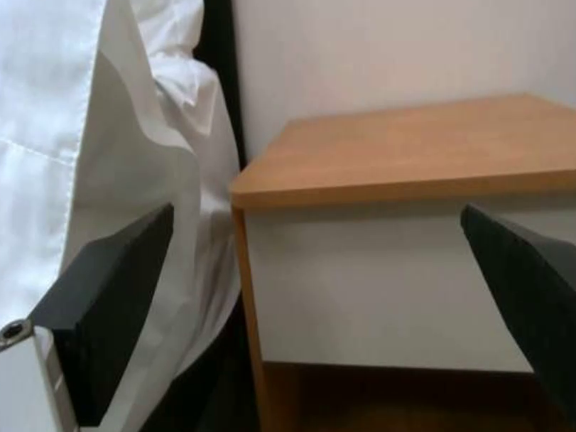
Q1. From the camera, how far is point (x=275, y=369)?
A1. Its depth is about 0.454 meters.

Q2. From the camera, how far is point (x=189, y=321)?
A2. Its depth is about 0.378 meters.

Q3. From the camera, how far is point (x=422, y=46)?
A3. Its depth is about 0.578 meters.

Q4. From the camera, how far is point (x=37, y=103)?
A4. Its depth is about 0.099 meters.

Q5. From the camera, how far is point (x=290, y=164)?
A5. Its depth is about 0.405 meters.

